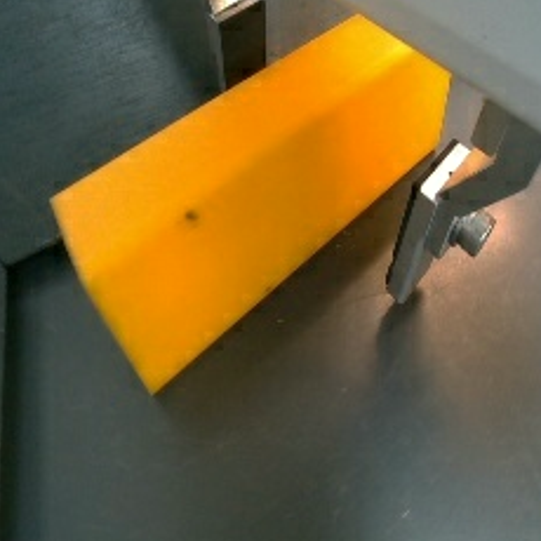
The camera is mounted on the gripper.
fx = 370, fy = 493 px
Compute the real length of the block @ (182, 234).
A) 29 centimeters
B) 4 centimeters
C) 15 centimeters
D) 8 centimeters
C

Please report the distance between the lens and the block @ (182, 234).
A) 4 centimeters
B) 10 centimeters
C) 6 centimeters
B

